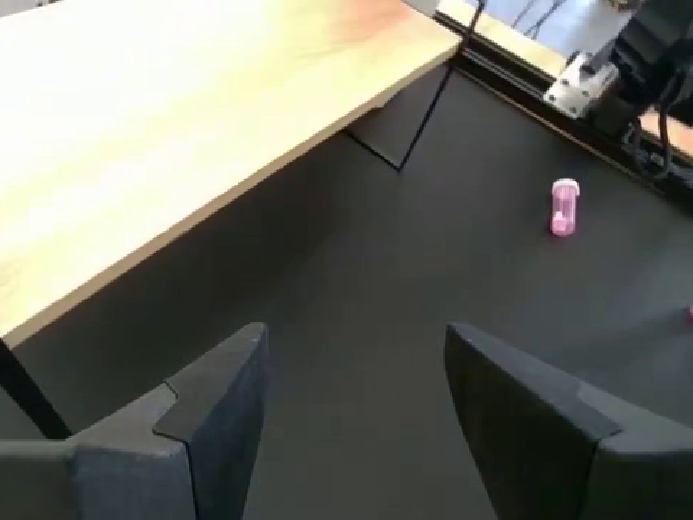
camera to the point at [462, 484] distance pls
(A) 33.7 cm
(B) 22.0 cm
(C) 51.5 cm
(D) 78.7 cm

(A) 33.7 cm

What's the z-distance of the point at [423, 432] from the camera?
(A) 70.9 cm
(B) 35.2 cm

(B) 35.2 cm

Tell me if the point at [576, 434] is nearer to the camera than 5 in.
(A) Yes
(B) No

(A) Yes

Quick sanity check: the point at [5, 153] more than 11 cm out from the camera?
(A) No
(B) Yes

(B) Yes

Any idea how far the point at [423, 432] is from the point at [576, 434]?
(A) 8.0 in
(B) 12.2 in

(B) 12.2 in

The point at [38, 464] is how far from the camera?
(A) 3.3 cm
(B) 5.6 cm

(A) 3.3 cm

